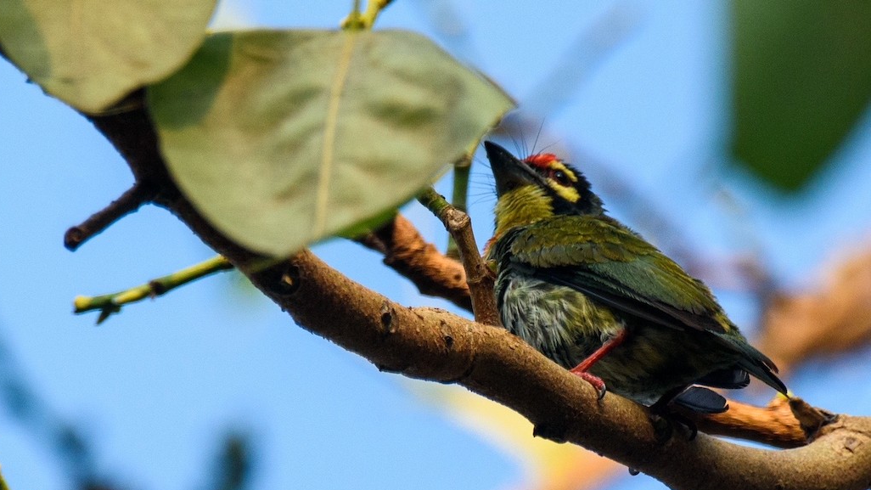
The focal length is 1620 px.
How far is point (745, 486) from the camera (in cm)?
92.2
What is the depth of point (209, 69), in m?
0.581
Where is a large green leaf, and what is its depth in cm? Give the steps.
Pixel: (314, 128)
Edge pixels: (161, 149), (509, 101)
Apparent size = √((509 - 161)² + (149 - 101)²) = 351 px
True size ≈ 12.1 cm
Distance = focal length · true size / apparent size = 1620 · 12.1 / 351 = 55.8 cm
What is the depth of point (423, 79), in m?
0.565
